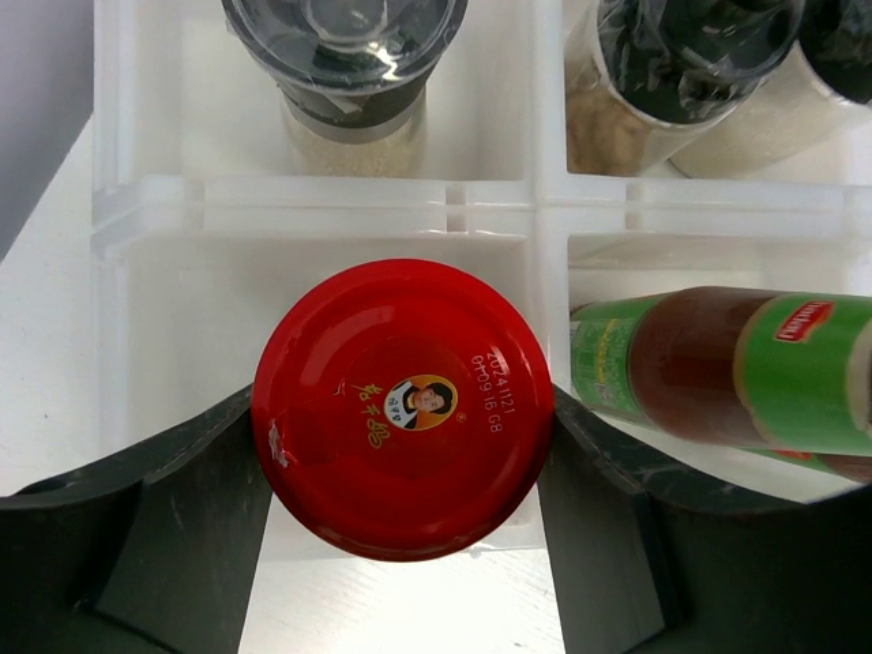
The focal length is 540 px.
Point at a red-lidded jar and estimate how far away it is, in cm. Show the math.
Position in the image: (398, 388)
Edge pixels: (252, 410), (552, 410)
Apparent size = 552 - 252 = 300 px
Physical size: about 6.6 cm
Depth = focal length * physical size / apparent size = 540 * 6.6 / 300 = 11.9 cm
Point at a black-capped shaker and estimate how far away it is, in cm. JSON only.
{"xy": [348, 40], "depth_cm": 13.0}
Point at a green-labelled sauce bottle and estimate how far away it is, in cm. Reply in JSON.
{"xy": [722, 368], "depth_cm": 14.2}
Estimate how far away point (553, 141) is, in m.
0.187
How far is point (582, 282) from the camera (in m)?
0.270
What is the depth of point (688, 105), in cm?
16.8
